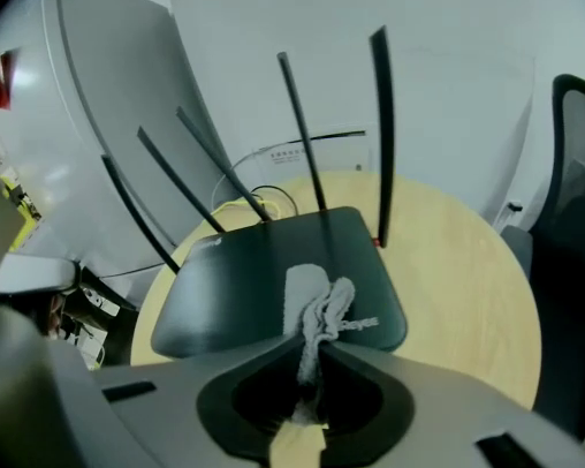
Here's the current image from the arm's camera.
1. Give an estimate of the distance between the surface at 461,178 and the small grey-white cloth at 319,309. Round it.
0.57 metres.
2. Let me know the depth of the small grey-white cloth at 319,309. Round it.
0.11 metres.
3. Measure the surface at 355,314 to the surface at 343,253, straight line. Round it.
0.06 metres.
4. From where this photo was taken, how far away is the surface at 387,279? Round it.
0.13 metres.
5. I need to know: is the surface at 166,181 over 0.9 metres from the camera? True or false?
False.
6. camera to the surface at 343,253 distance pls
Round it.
0.16 metres.
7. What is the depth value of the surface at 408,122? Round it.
0.33 metres.
